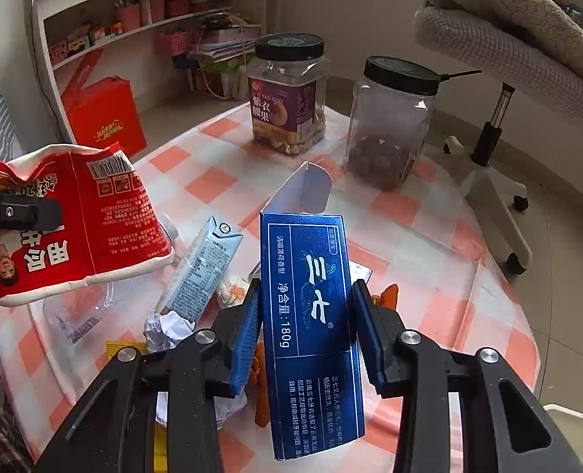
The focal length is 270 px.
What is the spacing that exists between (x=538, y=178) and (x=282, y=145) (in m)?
1.176

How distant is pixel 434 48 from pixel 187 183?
16.11 inches

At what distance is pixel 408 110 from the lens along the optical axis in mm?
256

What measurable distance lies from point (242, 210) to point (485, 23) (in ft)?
1.415

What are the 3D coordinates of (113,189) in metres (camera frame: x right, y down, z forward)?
(-0.104, -0.025, 0.129)

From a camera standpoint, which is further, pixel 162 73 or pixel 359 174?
pixel 162 73

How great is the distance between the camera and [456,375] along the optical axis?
6.3 cm

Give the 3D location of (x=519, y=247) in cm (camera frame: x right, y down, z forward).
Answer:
(56.2, 3.7, 49.0)

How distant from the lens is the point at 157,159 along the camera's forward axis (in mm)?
392

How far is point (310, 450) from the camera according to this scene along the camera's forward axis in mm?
85

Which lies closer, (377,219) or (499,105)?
(377,219)

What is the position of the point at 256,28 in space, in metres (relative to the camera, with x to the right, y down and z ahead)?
(-0.185, -0.983, 0.987)

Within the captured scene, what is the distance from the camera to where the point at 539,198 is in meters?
0.729

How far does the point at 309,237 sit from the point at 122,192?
11.0 cm

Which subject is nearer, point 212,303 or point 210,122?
point 212,303

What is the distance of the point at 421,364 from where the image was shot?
0.064 meters

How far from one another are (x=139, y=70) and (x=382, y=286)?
4.663ft

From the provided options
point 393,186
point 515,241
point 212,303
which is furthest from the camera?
point 515,241

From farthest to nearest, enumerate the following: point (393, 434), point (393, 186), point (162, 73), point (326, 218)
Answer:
point (162, 73) → point (393, 186) → point (393, 434) → point (326, 218)

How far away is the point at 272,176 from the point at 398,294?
8.66 inches

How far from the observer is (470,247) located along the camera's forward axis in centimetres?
27.3

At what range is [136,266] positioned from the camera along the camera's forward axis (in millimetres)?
149

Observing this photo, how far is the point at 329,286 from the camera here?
11.3 centimetres
